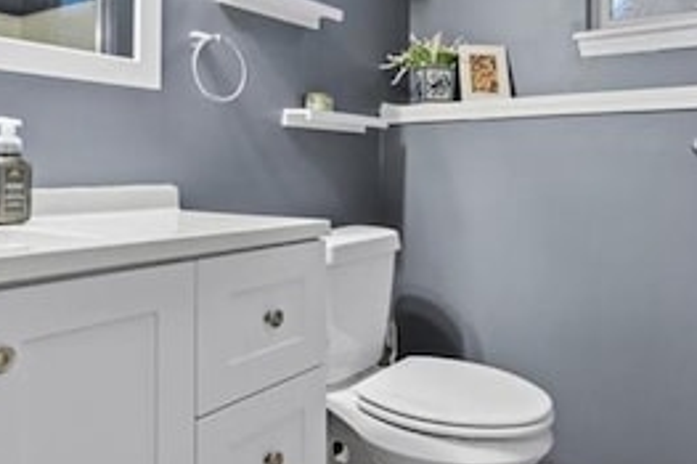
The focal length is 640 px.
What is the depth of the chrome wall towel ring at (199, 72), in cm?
162.3
